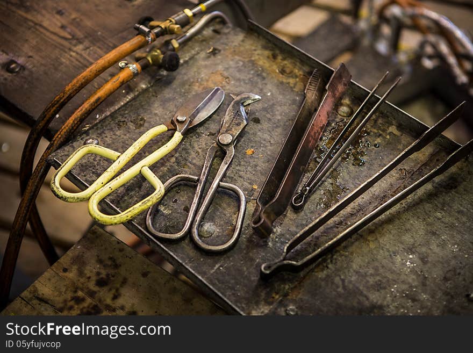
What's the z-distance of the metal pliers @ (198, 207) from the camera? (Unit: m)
0.82 m

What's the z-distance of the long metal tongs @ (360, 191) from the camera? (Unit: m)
0.81 m

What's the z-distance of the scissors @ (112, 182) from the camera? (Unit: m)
0.81 m

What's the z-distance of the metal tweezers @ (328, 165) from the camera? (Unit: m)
0.85 m

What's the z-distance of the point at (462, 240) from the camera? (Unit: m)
0.82 m

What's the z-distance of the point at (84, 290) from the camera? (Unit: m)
0.85 m

